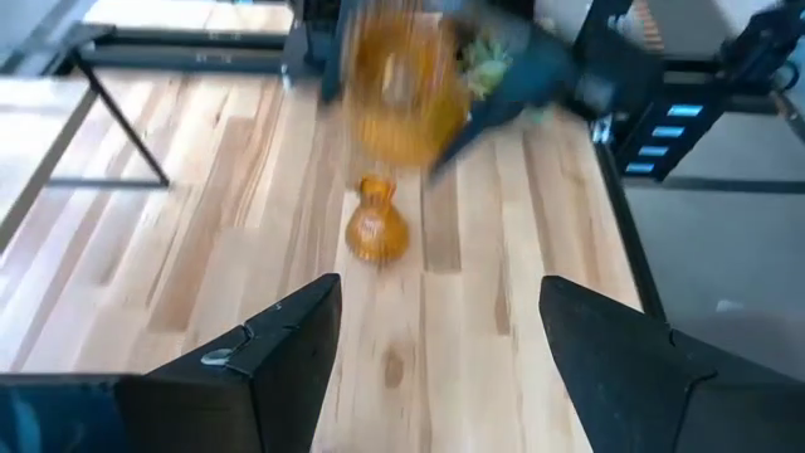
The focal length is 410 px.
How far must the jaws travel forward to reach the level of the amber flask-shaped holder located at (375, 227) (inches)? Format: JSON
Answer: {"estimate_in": 11.6}
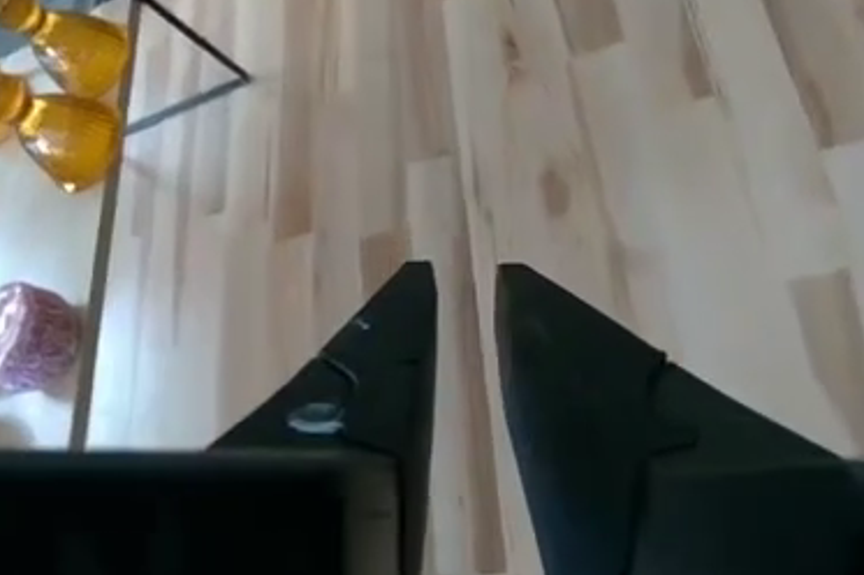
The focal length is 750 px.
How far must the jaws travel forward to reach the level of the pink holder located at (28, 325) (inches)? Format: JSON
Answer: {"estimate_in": 10.8}
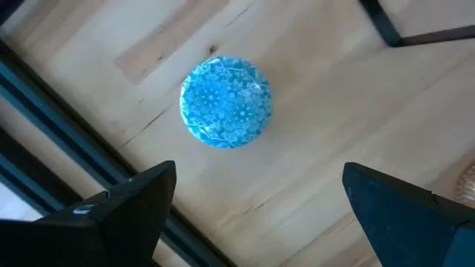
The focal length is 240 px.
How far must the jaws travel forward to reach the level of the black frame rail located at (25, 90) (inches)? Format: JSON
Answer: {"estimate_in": 2.9}
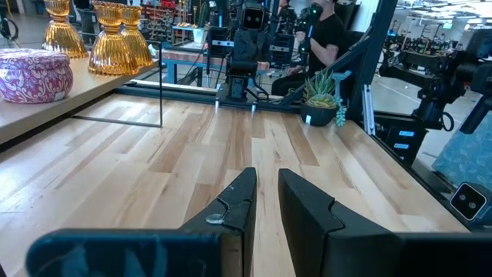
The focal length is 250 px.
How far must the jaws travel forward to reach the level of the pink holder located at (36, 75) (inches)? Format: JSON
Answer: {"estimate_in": 4.7}
